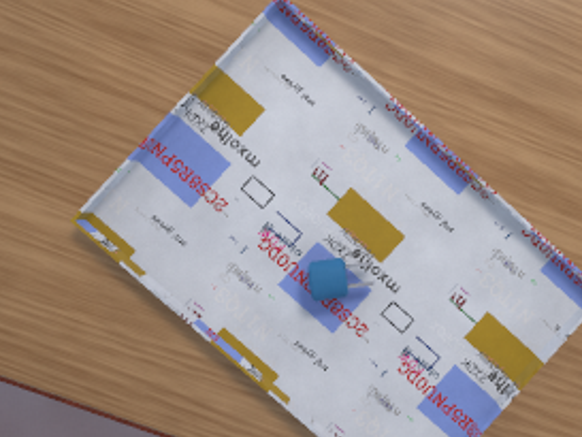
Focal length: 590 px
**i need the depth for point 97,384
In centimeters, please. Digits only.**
41.9

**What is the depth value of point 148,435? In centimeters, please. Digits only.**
112.2

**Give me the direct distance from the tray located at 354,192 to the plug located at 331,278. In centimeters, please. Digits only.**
5.9

